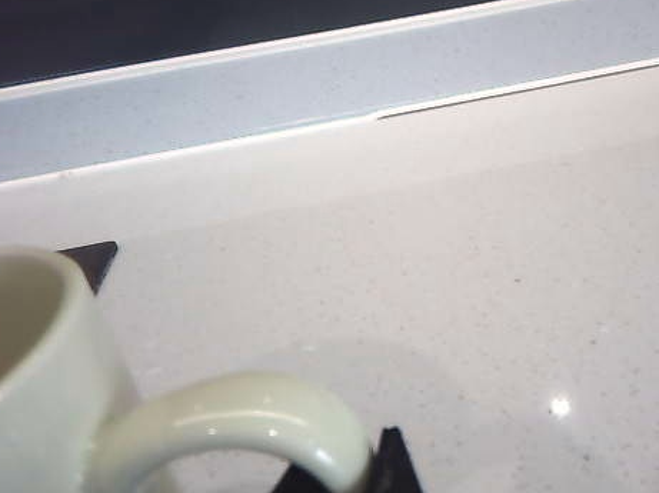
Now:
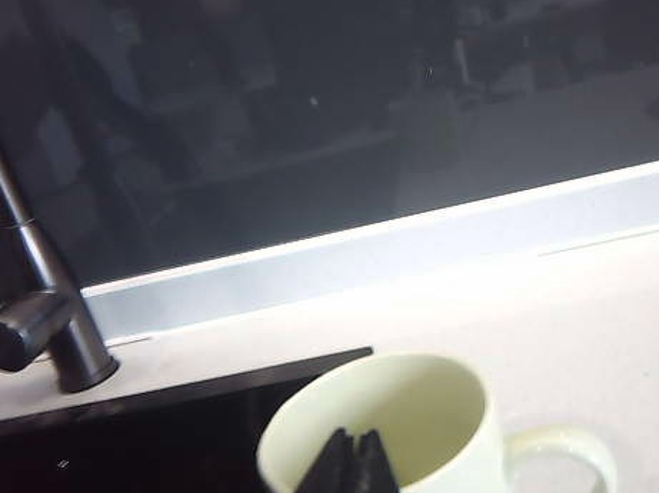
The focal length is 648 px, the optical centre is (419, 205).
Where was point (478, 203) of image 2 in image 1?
[297, 40]
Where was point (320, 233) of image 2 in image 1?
[61, 77]
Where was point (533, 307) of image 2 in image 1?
[366, 185]
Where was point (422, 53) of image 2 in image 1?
out of view
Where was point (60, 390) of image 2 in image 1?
out of view
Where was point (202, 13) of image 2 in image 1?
out of view
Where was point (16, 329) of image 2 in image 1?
out of view
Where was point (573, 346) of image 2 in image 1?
[415, 239]
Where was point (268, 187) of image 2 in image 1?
out of view
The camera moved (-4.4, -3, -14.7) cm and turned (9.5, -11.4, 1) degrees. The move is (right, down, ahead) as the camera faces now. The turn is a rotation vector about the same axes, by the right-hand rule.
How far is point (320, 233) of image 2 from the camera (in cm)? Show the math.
In image 1: (61, 77)
Lens distortion: small
Without the rotation = (61, 77) rotated by (-9.5, 11.4, -1) degrees = (218, 197)
Parallax in x = 218 - 320 = -102 px
Pixels from centre = 218 - 419 = -201 px
Depth = (focal length * move right - pixels from centre * move ahead) / parallax = (648 * (-4.4) - (-201) * (-14.7)) / (-102) = (-2851.2 - 2954.7) / (-102) = -5805.9 / (-102) = 56.9 cm
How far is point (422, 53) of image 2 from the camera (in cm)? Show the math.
In image 1: out of view, so can't triangulate
Depth by eye ~ 53.2 cm
